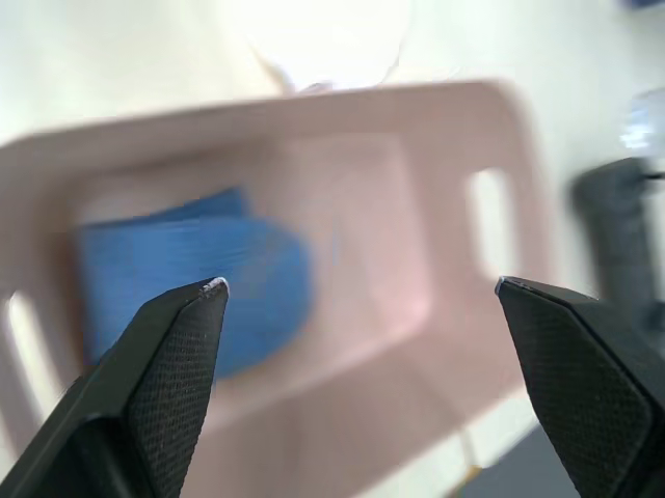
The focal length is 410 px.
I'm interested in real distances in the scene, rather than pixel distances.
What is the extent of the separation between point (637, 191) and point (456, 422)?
12.20 inches

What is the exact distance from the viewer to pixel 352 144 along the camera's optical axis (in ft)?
0.839

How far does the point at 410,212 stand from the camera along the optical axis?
27.9cm

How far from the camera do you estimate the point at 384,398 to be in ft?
0.718

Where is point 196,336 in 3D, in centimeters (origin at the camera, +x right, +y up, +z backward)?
(-2.6, -1.8, -8.0)

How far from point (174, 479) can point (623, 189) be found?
1.357 ft

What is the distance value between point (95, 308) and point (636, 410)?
7.69 inches

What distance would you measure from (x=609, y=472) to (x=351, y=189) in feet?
0.686

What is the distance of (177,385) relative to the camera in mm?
70

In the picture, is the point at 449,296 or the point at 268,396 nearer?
the point at 268,396

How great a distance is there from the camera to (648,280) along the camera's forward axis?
0.393 meters

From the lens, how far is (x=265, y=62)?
0.232 m

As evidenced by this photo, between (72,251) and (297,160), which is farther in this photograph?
(297,160)

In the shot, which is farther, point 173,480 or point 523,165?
point 523,165

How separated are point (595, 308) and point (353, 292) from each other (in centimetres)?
19.5

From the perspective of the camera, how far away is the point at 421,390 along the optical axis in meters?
0.219

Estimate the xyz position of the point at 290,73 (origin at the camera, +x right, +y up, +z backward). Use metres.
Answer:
(-0.024, 0.101, -0.238)

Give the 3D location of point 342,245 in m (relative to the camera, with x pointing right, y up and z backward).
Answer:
(0.007, 0.000, -0.258)

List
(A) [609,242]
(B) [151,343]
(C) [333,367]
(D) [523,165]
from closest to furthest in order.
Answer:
(B) [151,343] < (D) [523,165] < (C) [333,367] < (A) [609,242]

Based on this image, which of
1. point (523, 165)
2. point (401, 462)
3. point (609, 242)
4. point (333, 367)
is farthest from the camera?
point (609, 242)

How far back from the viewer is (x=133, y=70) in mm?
202

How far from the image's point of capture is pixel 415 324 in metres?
0.285

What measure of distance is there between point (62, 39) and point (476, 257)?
249 mm
